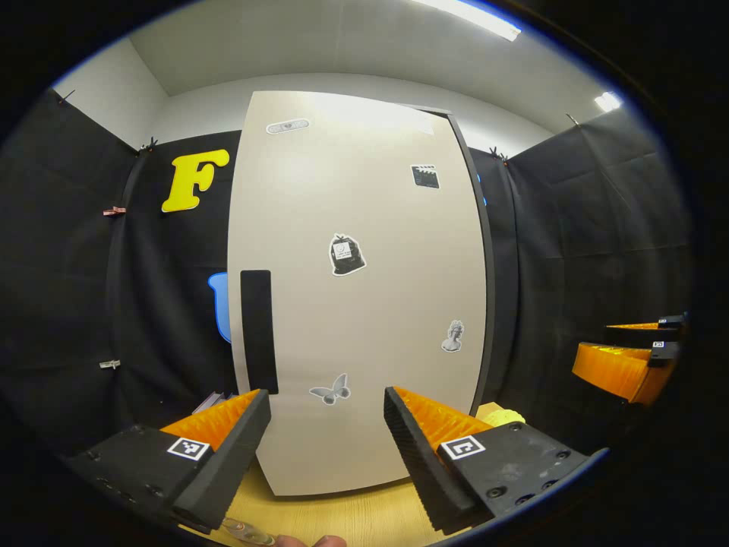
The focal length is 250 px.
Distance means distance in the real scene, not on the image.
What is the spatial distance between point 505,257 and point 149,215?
154.7 centimetres

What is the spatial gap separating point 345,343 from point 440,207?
0.26 metres

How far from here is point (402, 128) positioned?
34.7 centimetres

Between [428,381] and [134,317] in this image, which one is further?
[134,317]

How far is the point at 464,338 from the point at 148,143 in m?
1.53

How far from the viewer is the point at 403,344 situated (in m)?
0.32

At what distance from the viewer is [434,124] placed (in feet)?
1.19

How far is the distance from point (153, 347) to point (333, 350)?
0.88 metres

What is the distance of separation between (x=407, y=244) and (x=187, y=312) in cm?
80.7

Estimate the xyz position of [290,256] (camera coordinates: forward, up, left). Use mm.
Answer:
(293, 25, 92)

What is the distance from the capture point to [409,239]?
333 mm

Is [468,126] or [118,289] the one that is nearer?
[118,289]

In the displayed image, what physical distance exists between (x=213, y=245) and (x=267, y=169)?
59.9cm

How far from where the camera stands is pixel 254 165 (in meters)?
0.28

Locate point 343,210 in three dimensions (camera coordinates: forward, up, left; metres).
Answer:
(0.313, 0.096, 0.026)

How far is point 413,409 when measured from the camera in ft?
0.38

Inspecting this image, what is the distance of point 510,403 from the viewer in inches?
37.21

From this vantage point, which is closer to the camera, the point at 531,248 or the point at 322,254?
the point at 322,254

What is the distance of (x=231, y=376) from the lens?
713mm

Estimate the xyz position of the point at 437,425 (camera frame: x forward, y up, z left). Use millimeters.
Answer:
(97, -85, -41)

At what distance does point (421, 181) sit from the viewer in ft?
1.13

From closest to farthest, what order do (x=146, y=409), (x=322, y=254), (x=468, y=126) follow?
(x=322, y=254), (x=146, y=409), (x=468, y=126)

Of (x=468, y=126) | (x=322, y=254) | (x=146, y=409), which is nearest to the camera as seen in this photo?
(x=322, y=254)
